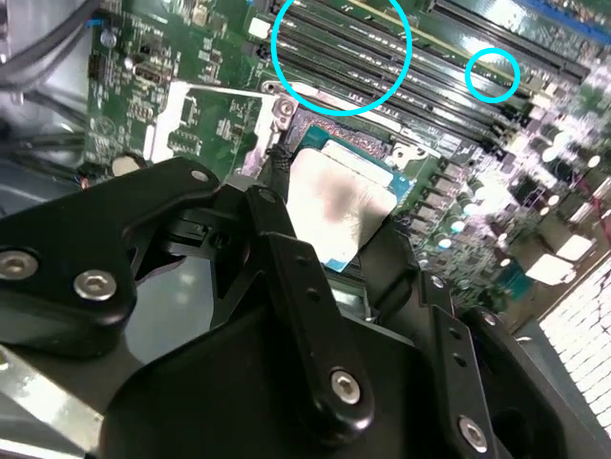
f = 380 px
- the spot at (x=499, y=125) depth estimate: 206 millimeters
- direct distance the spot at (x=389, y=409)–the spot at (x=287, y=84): 176 millimeters
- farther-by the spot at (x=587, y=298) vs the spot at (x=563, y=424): 137 millimeters
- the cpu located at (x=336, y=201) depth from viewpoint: 145 millimeters
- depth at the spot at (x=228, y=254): 109 millimeters
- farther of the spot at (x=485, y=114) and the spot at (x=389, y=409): the spot at (x=485, y=114)
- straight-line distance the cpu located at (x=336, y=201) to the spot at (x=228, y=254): 53 millimeters
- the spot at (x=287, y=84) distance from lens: 205 millimeters
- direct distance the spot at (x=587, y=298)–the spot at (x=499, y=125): 114 millimeters
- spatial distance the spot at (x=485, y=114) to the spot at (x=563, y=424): 169 millimeters
